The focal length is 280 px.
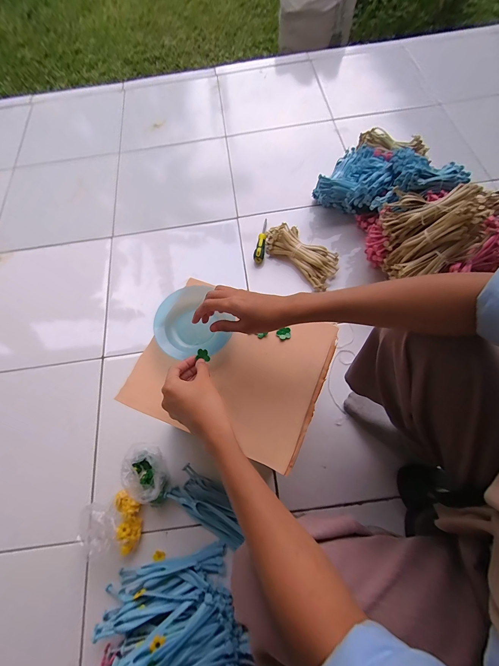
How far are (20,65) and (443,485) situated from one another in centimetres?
263.6

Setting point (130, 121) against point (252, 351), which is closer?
point (252, 351)

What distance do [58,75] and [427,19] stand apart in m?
2.01

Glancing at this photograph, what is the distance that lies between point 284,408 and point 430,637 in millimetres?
270

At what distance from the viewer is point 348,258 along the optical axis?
2.970 feet

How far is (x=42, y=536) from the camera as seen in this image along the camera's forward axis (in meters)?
0.60

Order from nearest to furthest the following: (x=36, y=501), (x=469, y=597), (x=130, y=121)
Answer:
(x=469, y=597) → (x=36, y=501) → (x=130, y=121)

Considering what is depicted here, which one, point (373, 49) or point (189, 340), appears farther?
point (373, 49)

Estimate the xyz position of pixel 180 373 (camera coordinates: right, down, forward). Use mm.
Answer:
(-93, 55, 381)

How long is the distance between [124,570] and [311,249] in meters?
0.82

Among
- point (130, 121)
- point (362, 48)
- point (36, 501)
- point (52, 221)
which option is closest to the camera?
point (36, 501)

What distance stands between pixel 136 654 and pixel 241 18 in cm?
265.8

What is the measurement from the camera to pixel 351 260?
0.90 m

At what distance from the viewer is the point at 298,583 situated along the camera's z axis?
0.763ft

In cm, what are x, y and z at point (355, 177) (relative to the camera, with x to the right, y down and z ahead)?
(28.9, -42.3, 76.7)

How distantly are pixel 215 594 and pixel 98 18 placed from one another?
9.265 ft

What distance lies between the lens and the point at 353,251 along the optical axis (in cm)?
88.3

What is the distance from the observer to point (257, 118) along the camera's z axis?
1212 mm

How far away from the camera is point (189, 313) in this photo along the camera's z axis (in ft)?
1.54

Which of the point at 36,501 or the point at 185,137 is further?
the point at 185,137

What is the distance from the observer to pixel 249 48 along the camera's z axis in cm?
155.2

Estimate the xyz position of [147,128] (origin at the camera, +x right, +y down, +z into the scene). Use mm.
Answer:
(-499, -1003, 1380)

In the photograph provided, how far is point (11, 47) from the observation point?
1621 mm
